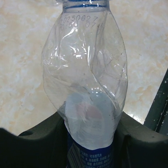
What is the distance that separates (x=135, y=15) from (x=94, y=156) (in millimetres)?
493

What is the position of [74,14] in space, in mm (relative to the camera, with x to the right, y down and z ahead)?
(-5, -36, 81)

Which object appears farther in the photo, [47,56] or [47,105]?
[47,105]

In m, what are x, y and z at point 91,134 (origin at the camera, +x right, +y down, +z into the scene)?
(0.004, 0.026, 0.080)

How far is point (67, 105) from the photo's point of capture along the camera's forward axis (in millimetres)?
82

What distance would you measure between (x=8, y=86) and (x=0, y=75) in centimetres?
3.5

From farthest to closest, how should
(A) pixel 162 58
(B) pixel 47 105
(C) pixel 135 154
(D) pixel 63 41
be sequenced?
(A) pixel 162 58 > (B) pixel 47 105 > (D) pixel 63 41 > (C) pixel 135 154

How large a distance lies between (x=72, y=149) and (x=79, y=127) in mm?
20

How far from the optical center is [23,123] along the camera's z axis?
1.142ft

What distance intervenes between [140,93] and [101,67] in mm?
339

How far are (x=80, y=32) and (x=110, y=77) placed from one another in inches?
1.13

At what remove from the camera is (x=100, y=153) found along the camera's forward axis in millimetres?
84

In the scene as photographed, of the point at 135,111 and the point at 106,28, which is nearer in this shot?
the point at 106,28

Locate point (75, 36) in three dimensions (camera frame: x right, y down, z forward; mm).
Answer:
(-4, -25, 82)

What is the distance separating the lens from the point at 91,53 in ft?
0.265

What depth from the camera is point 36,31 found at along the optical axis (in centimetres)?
43.2

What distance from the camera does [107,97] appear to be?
0.259ft

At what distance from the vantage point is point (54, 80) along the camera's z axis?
85 millimetres

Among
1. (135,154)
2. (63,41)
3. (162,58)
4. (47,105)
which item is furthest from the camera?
(162,58)

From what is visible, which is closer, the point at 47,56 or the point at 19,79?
the point at 47,56

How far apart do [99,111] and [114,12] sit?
1.546ft

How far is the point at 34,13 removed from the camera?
0.452 meters

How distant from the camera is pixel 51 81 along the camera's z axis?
0.086 metres
